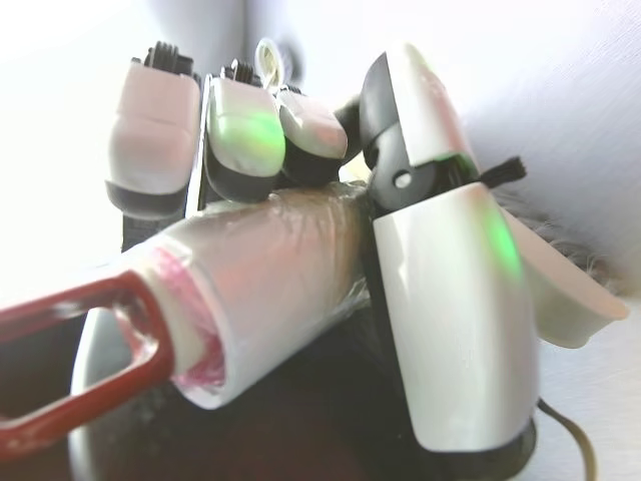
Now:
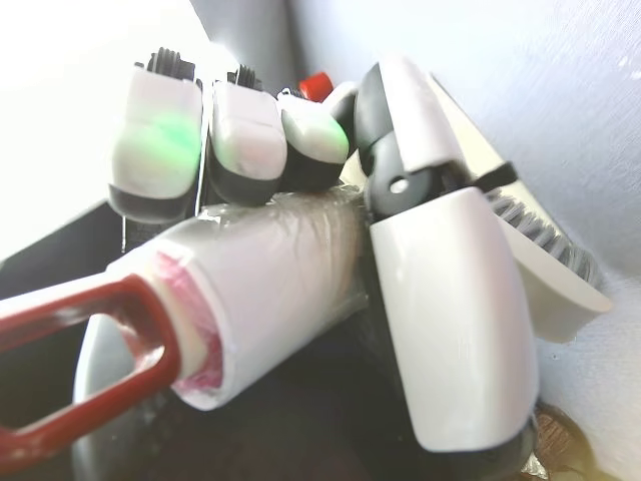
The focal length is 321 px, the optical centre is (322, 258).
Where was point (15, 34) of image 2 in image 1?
out of view
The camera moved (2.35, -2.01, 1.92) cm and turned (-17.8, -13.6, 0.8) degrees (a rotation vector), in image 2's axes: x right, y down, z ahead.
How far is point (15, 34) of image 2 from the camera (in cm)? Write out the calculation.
Same point in image 1: out of view, so can't triangulate
Depth ≈ 27.2 cm
